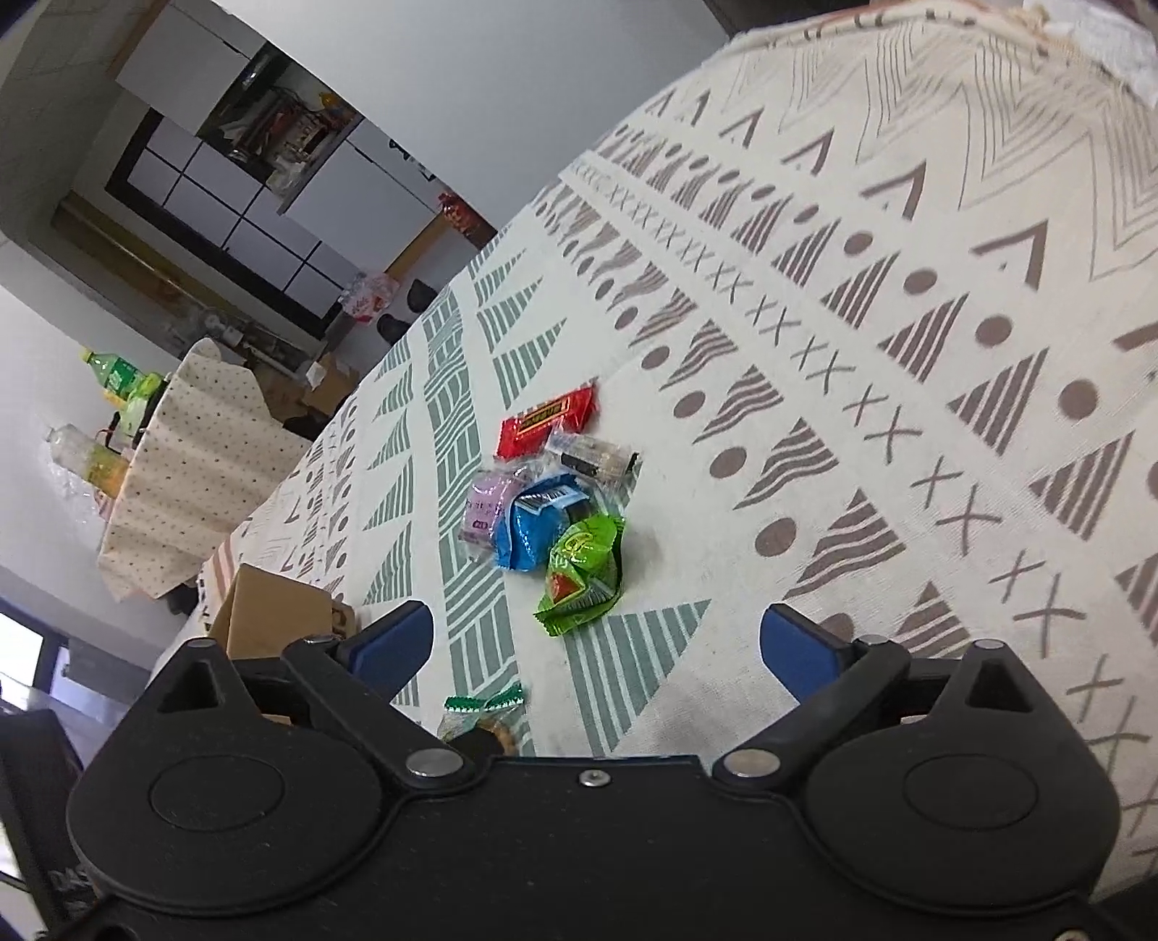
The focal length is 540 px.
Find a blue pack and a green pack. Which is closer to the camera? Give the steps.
Blue pack: at (541, 514), depth ≈ 25.6 cm
Green pack: at (585, 567), depth ≈ 21.7 cm
Depths: 21.7 < 25.6
Closer to the camera: green pack
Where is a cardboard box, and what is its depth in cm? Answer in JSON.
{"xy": [267, 609], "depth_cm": 29.7}
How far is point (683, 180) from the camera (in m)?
0.350
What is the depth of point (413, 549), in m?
0.363
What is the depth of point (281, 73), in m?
1.853
